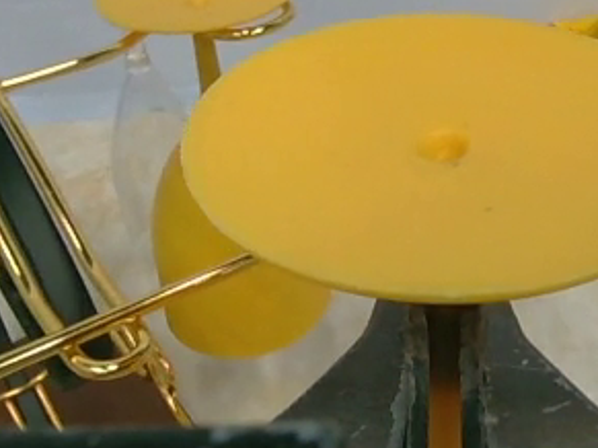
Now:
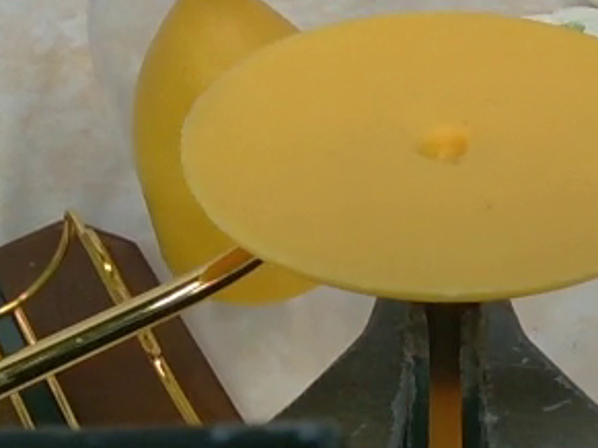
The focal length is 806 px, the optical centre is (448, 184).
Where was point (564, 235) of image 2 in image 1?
moved
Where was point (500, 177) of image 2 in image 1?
moved
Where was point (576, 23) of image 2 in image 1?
hidden
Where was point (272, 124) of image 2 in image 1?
moved
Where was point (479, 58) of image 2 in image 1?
moved
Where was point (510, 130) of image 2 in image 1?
moved
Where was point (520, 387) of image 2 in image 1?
on the gripper
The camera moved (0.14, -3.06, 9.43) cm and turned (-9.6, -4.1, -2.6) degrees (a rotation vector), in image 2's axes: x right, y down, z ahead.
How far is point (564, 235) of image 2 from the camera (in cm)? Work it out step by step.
In image 1: it moved, so can't triangulate
Depth ≈ 9.6 cm
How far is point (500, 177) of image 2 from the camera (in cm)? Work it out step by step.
In image 1: it moved, so can't triangulate
Depth ≈ 10.5 cm
